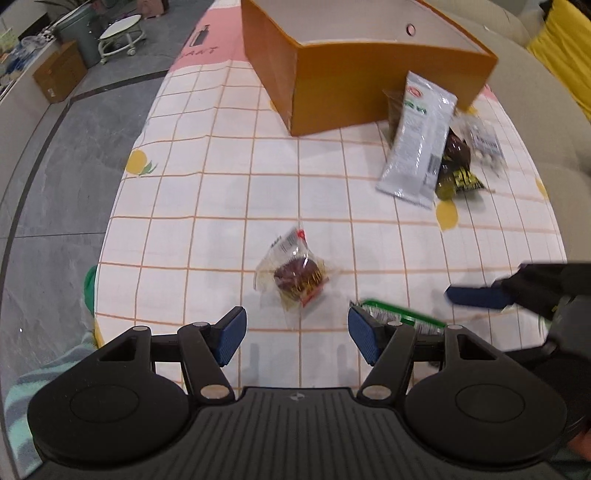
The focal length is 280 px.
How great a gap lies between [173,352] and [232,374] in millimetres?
126

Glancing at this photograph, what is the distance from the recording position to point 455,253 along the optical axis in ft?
0.804

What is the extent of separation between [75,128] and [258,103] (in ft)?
3.544

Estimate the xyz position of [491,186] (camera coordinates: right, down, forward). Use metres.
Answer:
(0.247, -0.077, 0.281)

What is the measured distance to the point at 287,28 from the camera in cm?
32.4

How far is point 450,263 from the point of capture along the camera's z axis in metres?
0.241

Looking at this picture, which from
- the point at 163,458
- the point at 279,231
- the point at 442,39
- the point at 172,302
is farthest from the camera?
the point at 442,39

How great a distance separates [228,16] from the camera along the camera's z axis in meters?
0.411

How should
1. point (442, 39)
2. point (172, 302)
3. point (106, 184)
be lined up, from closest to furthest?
point (172, 302) → point (442, 39) → point (106, 184)

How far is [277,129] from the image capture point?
0.936ft

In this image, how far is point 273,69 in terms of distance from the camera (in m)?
0.250

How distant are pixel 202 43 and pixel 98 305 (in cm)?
43.8

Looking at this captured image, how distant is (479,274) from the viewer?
239 mm

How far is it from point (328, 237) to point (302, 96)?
13.4 cm

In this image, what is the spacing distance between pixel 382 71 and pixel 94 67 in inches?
65.65

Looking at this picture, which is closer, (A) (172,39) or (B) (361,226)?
(B) (361,226)

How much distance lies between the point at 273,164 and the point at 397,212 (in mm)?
132

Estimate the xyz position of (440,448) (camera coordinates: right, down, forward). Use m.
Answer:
(0.028, 0.040, 0.038)

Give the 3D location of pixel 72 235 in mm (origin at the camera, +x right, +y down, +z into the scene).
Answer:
(-696, -35, 647)

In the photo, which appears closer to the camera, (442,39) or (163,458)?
(163,458)

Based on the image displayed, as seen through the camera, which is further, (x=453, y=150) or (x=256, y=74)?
(x=256, y=74)

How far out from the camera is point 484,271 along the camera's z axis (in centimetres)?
24.0

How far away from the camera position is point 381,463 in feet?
0.123
